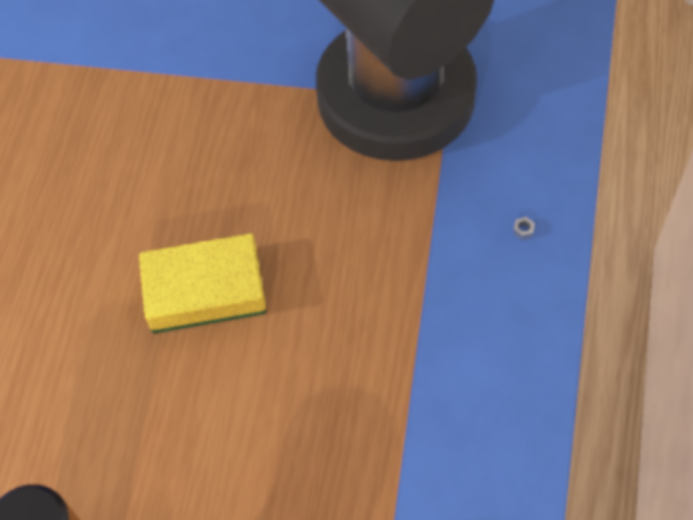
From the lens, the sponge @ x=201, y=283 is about 92cm away.
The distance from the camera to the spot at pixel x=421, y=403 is 89cm.
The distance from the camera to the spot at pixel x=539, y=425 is 88cm.
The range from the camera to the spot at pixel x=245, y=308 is 92cm.
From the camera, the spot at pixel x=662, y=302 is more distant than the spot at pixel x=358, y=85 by 67cm.
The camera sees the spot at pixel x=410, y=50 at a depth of 88cm.
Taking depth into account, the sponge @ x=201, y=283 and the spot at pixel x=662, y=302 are 93cm apart.
